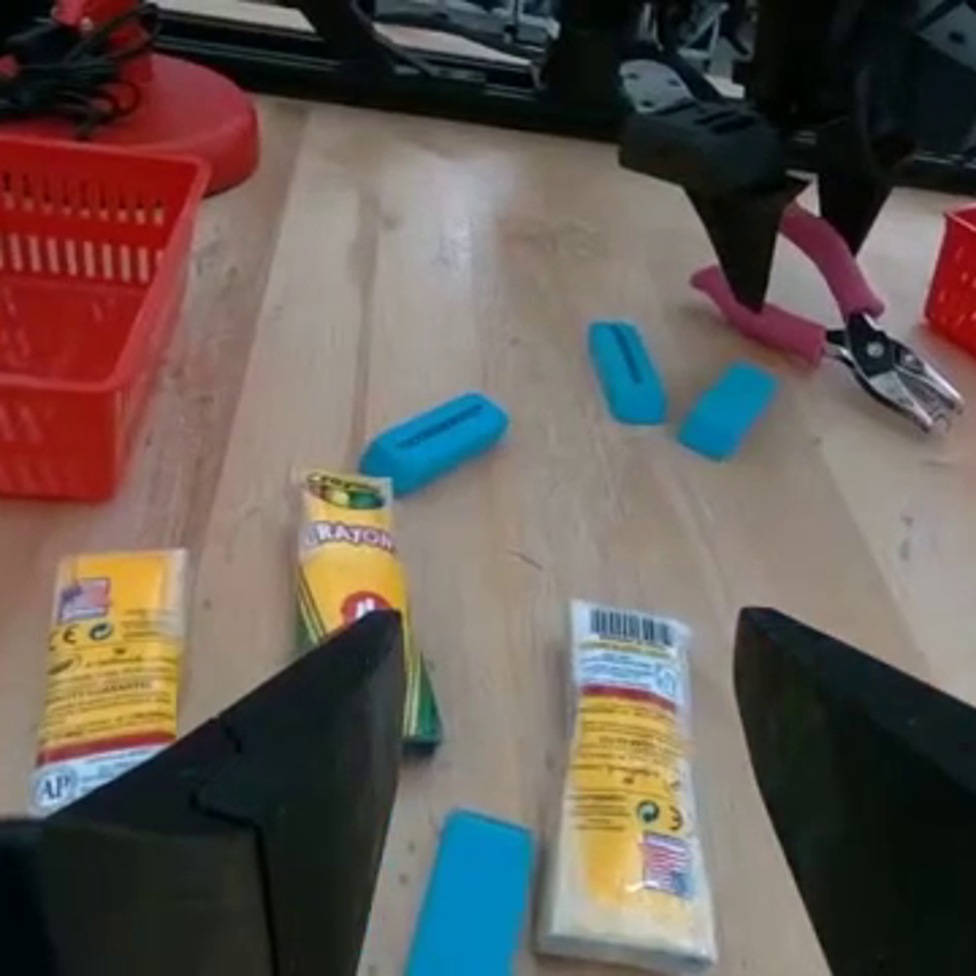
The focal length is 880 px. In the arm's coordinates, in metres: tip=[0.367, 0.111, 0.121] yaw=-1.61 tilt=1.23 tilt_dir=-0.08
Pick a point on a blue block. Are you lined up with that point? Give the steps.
Blue block: pixel (481, 896)
Going straight down, the gripper lands: below the picture
Gap right in the picture ≈ 0.000 m
Gap up in the picture ≈ 0.022 m
Picture right, in the arm's axes = (cos(yaw), sin(yaw)) = (cos(-1.61), sin(-1.61)) = (-0.039, -0.999)
Picture up, in the arm's axes = (-sin(yaw), cos(yaw)) = (0.999, -0.039)
Move = gap right × picture right + gap up × picture up = 0.000 × (-0.039, -0.999) + 0.022 × (0.999, -0.039) = (0.022, -0.001) m
Target = tip + move = (0.367, 0.111) + (0.022, -0.001) = (0.389, 0.110) m
Distance to move = √(0.022² + (-0.001)²) = 0.022 m
Lined up (within 0.02 m)? 0.022 ≥ 0.02, so no
